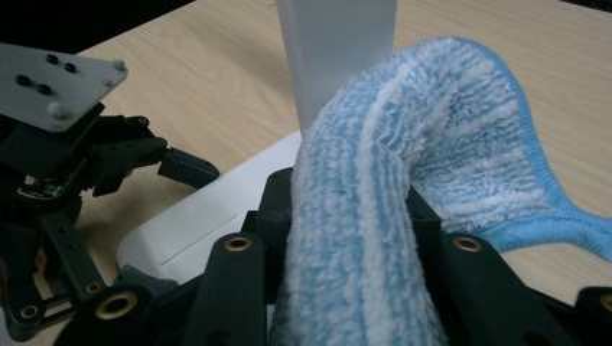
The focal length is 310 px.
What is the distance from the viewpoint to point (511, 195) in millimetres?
107

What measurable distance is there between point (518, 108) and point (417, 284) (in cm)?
7.2

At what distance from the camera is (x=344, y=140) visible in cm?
8.1

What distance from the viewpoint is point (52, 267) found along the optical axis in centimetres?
14.7

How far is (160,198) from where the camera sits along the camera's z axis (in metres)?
0.248

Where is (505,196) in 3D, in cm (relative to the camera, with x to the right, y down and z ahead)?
(6.9, 0.8, 10.8)

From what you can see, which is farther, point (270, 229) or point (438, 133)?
point (438, 133)

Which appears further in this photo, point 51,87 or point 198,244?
point 198,244

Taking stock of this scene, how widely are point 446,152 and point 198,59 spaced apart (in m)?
0.336

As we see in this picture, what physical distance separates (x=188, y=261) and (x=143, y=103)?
203 millimetres

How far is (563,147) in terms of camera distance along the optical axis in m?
0.242

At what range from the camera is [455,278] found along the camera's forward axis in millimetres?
62

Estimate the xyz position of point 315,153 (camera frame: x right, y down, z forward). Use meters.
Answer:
(0.003, -0.005, 0.081)

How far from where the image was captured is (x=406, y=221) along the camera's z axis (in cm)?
7.2

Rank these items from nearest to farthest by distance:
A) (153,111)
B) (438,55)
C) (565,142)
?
(438,55), (565,142), (153,111)

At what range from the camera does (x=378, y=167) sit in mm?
78

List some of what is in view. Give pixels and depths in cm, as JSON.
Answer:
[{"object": "cloth", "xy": [403, 188], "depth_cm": 8.2}]
